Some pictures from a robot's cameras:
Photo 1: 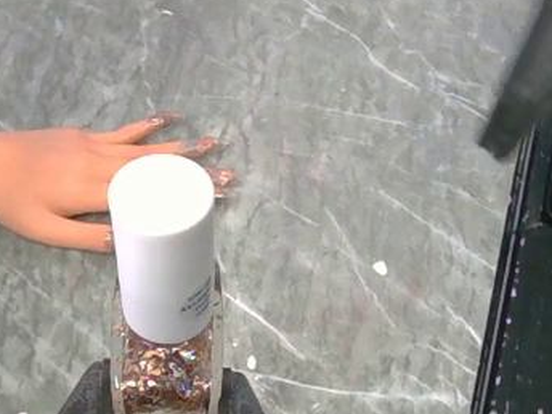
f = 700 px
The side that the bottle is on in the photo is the left.
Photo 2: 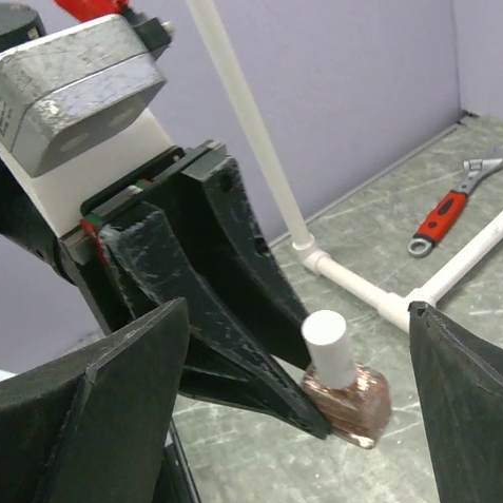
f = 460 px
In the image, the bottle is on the right.
